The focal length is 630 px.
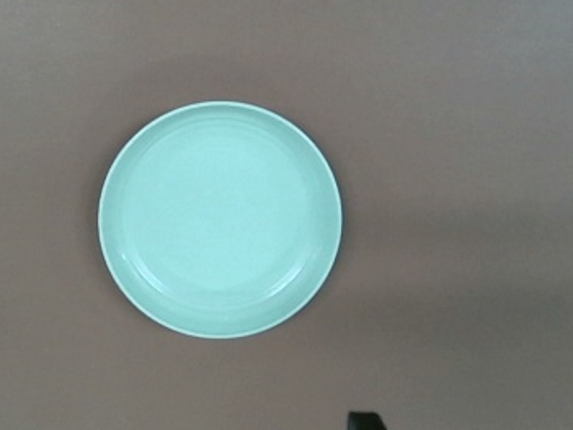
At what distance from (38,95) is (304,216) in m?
0.24

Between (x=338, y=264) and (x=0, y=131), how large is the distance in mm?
308

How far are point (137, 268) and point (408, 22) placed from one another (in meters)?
0.30

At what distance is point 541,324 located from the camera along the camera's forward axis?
59.2cm

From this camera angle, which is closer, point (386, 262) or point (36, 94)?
point (36, 94)

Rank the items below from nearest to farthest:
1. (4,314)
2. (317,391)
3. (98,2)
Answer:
(98,2), (4,314), (317,391)

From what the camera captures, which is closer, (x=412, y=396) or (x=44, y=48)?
(x=44, y=48)

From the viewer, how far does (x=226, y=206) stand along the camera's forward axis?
20.91 inches

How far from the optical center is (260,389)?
576 millimetres

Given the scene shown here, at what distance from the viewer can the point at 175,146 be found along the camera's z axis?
0.51 metres

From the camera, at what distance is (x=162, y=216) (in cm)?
52.6

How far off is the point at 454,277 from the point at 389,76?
0.18 m

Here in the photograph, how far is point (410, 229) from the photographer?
55.9cm

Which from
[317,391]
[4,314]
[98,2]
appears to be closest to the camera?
[98,2]

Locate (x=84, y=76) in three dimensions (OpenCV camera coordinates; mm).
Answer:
(-166, -114, 499)

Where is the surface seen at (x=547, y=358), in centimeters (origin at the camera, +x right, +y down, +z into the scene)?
(23.1, 12.8, 59.9)

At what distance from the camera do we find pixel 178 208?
20.71 inches

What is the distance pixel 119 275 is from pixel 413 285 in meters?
0.25

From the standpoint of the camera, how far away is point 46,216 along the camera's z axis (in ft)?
1.71

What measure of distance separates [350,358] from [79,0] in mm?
384

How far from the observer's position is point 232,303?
54.8cm

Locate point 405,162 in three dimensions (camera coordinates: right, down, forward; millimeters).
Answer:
(98, -44, 546)

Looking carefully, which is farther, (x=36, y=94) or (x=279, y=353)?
(x=279, y=353)
